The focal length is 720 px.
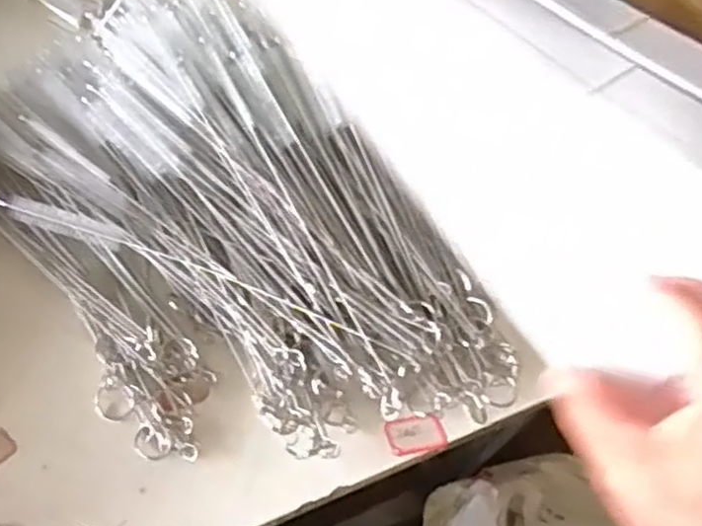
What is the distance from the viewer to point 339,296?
0.48 m

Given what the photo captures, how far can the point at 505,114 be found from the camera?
0.58 m

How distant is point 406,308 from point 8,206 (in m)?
0.27

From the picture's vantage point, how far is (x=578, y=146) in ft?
1.91

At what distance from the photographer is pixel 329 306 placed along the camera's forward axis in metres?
0.48

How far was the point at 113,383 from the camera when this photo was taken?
0.43 m

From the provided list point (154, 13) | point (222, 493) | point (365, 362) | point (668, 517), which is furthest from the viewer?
point (154, 13)

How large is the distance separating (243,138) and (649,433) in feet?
1.01

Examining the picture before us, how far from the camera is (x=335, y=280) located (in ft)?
1.59

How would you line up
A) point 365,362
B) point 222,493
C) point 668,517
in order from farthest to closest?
point 365,362 > point 222,493 > point 668,517

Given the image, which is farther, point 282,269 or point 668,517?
point 282,269

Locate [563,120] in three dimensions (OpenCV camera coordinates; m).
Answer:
(0.145, -0.099, 0.583)

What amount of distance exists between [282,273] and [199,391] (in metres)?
0.10

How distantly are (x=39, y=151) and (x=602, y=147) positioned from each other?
40.2 cm

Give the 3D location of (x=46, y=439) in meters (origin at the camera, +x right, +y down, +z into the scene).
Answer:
(-0.189, 0.110, 0.415)

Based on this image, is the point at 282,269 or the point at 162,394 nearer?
the point at 162,394

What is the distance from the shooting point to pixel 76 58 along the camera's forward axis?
53.6 cm

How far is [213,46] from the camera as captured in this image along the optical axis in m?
0.53

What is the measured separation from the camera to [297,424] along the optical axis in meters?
0.44

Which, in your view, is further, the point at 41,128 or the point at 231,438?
the point at 41,128

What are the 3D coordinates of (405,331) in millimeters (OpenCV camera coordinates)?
(31, 46, 484)

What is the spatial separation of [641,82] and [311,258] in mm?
296

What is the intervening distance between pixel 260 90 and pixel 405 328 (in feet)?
0.65
